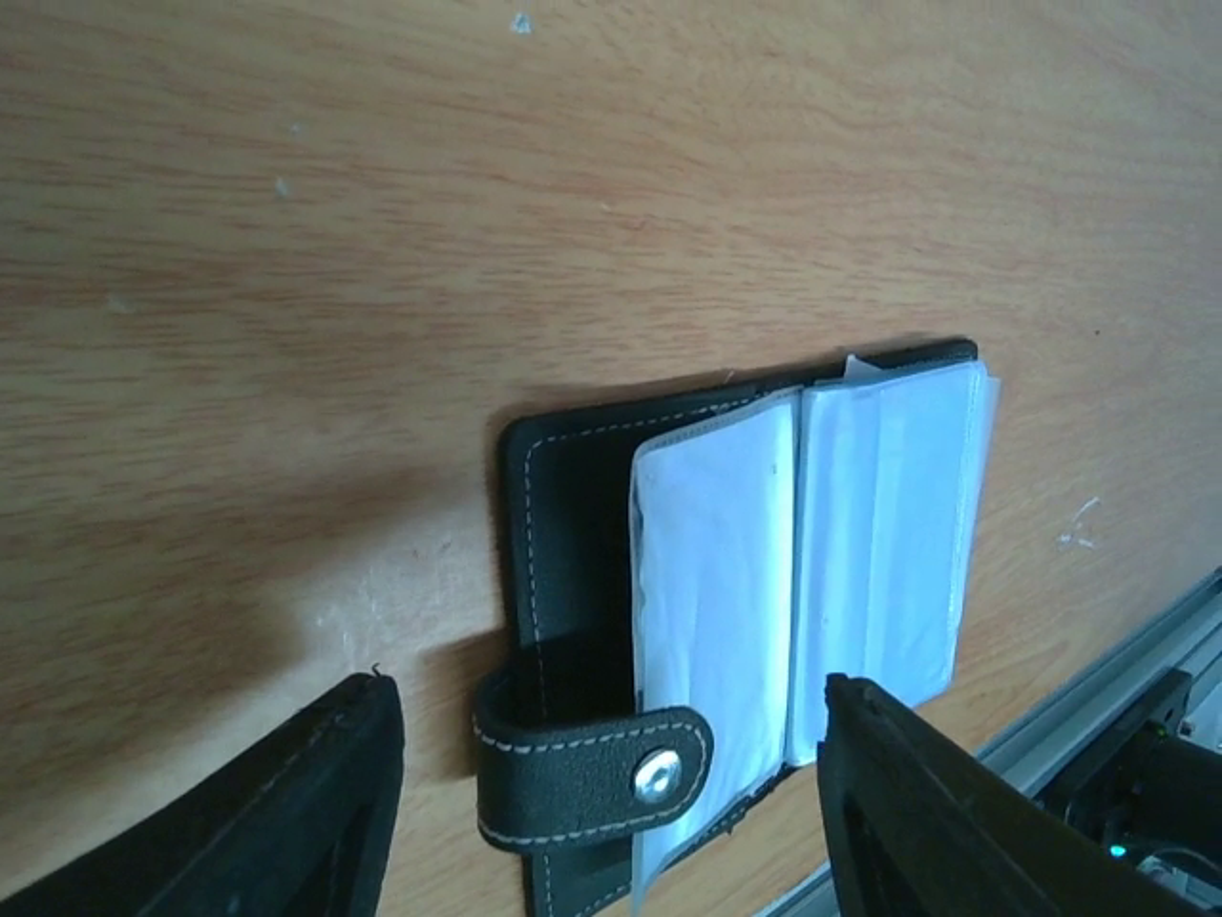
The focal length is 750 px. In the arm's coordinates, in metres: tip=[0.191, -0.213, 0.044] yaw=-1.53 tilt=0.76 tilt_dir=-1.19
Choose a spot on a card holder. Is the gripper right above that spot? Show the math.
Card holder: pixel (566, 744)
Spot straight below the gripper: (462, 622)
Error right in the picture ≈ 0.005 m
Error up in the picture ≈ -0.015 m
Picture right, in the arm's axes = (cos(yaw), sin(yaw)) = (cos(-1.53), sin(-1.53)) = (0.041, -0.999)
Picture up, in the arm's axes = (-sin(yaw), cos(yaw)) = (0.999, 0.041)
Move = error right × picture right + error up × picture up = 0.005 × (0.041, -0.999) + (-0.015) × (0.999, 0.041) = (-0.015, -0.006) m
Goal = tip + move = (0.191, -0.213) + (-0.015, -0.006) = (0.176, -0.219) m
Distance to move = √((-0.015)² + (-0.006)²) = 0.016 m
Lined up (within 0.02 m)? 0.016 < 0.02, so yes
